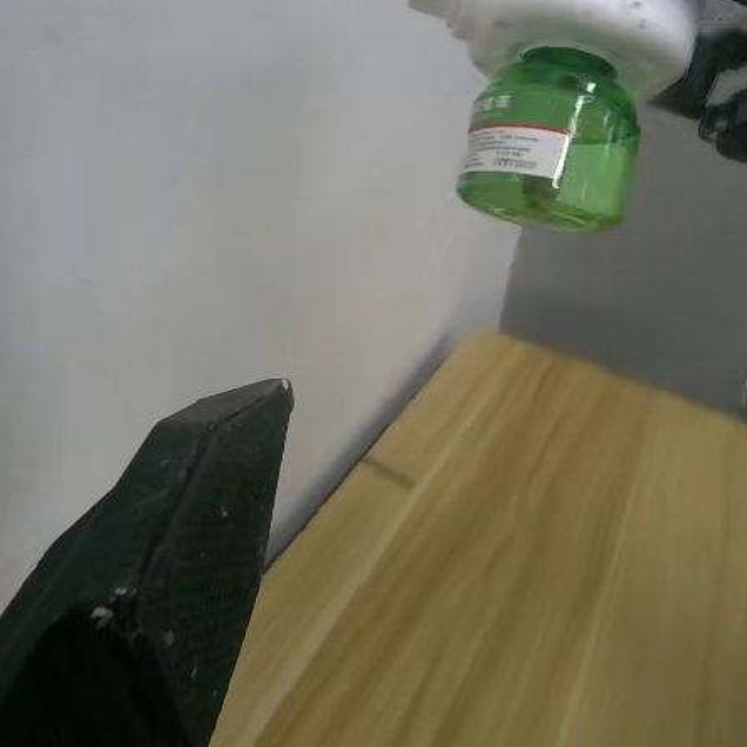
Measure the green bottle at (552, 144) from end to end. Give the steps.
True size ≈ 3.7 cm
Opposite edges: (536, 225), (571, 50)
Size in the image = √((571 - 536)² + (225 - 50)²) = 178 px
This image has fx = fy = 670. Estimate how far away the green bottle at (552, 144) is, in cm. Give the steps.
Distance from the camera = focal length × true size / size in the image = 670 × 3.7 / 178 = 13.9 cm
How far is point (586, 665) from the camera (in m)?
0.365
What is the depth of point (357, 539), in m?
0.411
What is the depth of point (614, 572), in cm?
42.0
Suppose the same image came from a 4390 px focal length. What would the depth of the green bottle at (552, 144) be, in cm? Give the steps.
Distance from the camera = focal length × true size / size in the image = 4390 × 3.7 / 178 = 91.3 cm
